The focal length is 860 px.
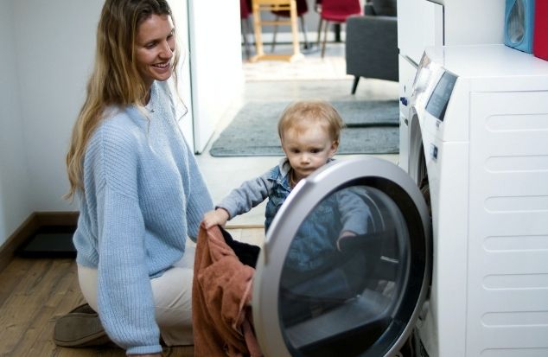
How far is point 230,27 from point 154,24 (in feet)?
10.6

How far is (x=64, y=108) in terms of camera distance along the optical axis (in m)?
3.16

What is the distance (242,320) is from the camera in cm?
179

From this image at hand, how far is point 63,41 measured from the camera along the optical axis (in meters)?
3.10

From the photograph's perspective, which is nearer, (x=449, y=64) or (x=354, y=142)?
(x=449, y=64)

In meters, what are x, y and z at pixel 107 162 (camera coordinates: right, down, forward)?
(-0.38, -0.04, 1.98)

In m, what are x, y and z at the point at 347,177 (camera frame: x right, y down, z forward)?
(0.13, 0.00, 1.58)

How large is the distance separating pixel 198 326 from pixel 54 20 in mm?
1577

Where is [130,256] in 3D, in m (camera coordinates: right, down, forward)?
(-0.33, 0.18, 2.02)

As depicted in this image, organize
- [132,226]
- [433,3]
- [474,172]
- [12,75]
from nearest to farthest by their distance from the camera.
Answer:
[474,172]
[132,226]
[433,3]
[12,75]

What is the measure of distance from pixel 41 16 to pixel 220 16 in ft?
6.19

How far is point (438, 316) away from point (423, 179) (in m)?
0.51

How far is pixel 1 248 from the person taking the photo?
9.69 ft

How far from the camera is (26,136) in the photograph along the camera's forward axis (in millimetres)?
3184

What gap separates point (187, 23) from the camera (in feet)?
13.4

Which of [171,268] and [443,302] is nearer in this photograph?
[443,302]

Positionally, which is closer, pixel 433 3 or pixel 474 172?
pixel 474 172

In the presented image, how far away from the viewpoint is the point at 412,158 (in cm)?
228

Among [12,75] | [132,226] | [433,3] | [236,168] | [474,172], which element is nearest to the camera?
[474,172]

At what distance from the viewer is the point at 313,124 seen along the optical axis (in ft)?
6.40

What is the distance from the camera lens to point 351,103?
558 cm

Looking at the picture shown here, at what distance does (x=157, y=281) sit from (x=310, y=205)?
79 cm

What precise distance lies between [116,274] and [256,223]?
1.32 meters
